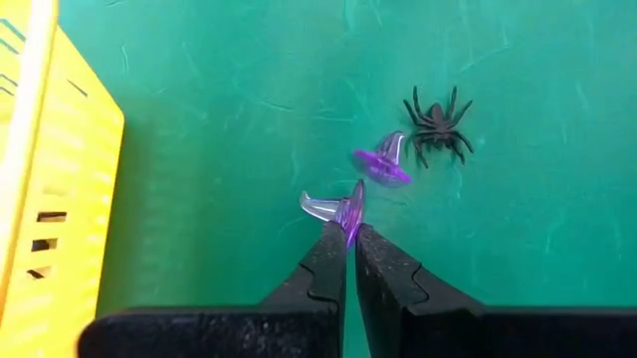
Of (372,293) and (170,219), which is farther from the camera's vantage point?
(170,219)

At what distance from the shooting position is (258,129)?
12.9 cm

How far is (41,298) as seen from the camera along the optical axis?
8.2 centimetres

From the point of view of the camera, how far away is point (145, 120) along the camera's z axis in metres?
0.127

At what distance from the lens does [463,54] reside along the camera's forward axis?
13.9cm

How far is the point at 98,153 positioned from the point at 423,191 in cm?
11.8

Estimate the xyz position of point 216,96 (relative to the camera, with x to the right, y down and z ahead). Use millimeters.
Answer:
(-42, -34, 130)

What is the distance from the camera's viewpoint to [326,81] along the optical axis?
0.134 meters

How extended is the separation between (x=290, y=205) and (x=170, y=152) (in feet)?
0.168

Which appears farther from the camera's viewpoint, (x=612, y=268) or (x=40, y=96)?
(x=612, y=268)

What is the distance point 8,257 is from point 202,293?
0.208ft

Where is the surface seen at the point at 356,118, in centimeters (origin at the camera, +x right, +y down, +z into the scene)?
(1.5, -2.6, 13.2)

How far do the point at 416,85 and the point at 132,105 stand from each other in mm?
116

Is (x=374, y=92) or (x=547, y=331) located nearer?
(x=547, y=331)

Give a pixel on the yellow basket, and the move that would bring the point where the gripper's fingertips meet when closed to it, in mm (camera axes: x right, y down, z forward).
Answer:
(41, 189), offset (-78, -17, -33)

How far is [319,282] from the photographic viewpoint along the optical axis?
6.6cm

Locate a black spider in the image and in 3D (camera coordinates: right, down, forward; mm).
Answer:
(436,125), at (48, -23, 133)

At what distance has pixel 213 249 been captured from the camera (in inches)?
4.80

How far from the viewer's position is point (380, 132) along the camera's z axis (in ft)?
0.433
